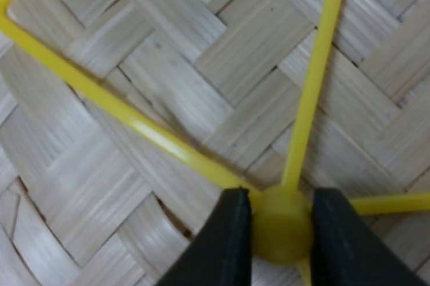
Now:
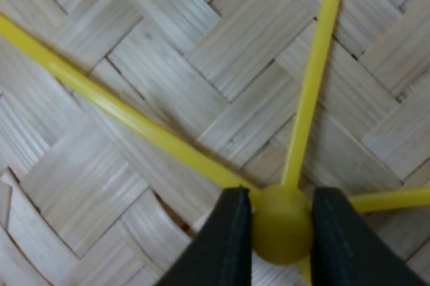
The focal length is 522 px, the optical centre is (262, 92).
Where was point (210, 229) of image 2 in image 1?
on the gripper
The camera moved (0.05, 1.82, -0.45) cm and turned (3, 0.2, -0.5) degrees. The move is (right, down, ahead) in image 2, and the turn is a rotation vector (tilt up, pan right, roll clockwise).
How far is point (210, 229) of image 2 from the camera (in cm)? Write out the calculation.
Same point in image 1: it moves with the camera, so can't triangulate
Depth ≈ 9.5 cm
